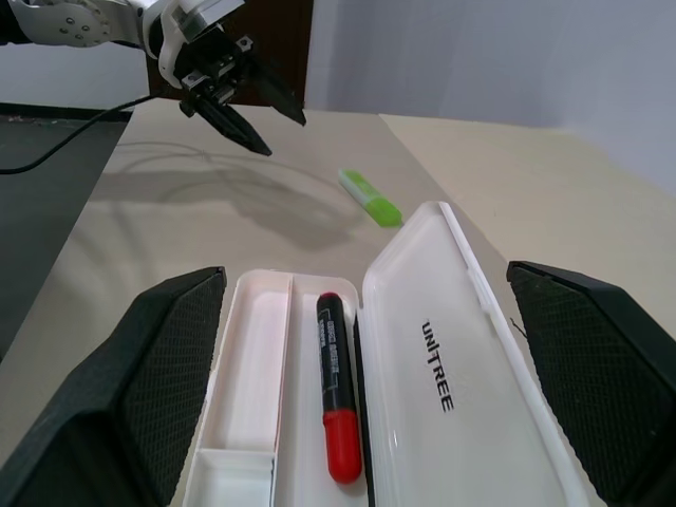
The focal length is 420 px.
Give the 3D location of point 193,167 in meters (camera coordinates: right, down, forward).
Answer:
(-0.158, -0.098, 0.467)

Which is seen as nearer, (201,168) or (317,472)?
(317,472)

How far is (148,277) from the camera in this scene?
12.04 inches

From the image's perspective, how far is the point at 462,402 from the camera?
188 mm

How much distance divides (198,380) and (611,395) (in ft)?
0.237

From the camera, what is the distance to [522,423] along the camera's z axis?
0.500 feet

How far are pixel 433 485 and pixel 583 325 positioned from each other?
0.148 meters

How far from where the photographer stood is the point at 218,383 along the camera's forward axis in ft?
0.779

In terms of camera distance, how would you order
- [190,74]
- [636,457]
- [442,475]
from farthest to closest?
[190,74] → [442,475] → [636,457]

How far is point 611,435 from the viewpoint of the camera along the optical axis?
0.066 m

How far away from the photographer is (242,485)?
195mm

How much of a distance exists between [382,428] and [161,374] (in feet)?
0.599

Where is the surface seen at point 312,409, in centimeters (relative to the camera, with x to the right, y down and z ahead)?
(-1.2, 8.9, 23.7)

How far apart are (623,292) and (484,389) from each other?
0.381 ft

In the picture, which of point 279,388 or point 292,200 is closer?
point 279,388

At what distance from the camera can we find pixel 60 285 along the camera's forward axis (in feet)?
0.934

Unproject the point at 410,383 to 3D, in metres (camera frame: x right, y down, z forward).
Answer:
(0.042, 0.071, 0.227)

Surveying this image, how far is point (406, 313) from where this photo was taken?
0.254 metres

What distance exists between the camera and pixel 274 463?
19.9cm

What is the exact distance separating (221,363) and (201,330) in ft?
0.568

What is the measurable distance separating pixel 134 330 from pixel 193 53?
0.311 metres

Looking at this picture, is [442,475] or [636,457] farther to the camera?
[442,475]

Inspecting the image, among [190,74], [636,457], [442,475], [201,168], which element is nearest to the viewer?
[636,457]
